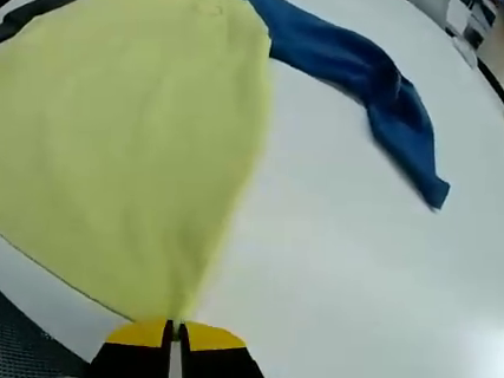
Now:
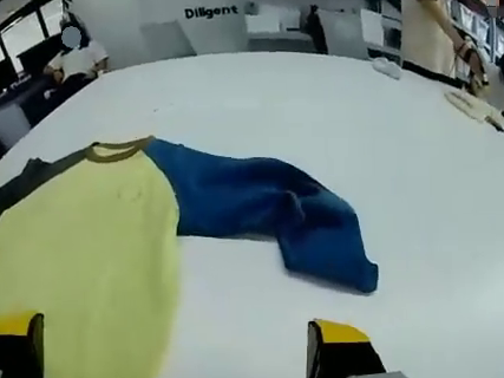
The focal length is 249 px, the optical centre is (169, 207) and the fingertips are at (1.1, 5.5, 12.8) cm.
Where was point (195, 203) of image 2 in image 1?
[286, 37]
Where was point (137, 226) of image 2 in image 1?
[218, 37]
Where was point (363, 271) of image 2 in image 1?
[434, 183]
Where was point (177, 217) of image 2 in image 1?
[269, 41]
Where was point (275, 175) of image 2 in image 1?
[367, 51]
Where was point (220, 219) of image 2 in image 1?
[313, 61]
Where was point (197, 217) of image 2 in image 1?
[289, 50]
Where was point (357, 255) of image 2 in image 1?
[430, 165]
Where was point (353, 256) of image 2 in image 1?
[427, 164]
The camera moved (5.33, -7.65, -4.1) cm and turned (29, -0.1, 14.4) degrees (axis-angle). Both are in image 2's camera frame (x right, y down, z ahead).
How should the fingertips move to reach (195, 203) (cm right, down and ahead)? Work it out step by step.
Match in image 1: (286, 37)
Lens distortion: too large to triangulate
Depth by eye ≈ 28.8 cm
Right of the camera = (x - centre x) × depth / focal length = (195 - 169) × 28.8 / 249 = 3.0 cm
Down from the camera = (y - centre y) × depth / focal length = (203 - 207) × 28.8 / 249 = -0.5 cm
Offset = (right, down, depth) - fingertips = (3.0, -0.5, 28.8) - (1.1, 5.5, 12.8) = (1.9, -6.0, 16.0) cm
Between the fingers? no
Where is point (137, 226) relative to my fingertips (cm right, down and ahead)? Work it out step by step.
Match in image 1: (218, 37)
Lens distortion: too large to triangulate
Depth by eye ≈ 28.9 cm
Right of the camera = (x - centre x) × depth / focal length = (137 - 169) × 28.9 / 249 = -3.7 cm
Down from the camera = (y - centre y) × depth / focal length = (226 - 207) × 28.9 / 249 = 2.2 cm
Offset = (right, down, depth) - fingertips = (-3.7, 2.2, 28.9) - (1.1, 5.5, 12.8) = (-4.8, -3.3, 16.1) cm
Between the fingers? no
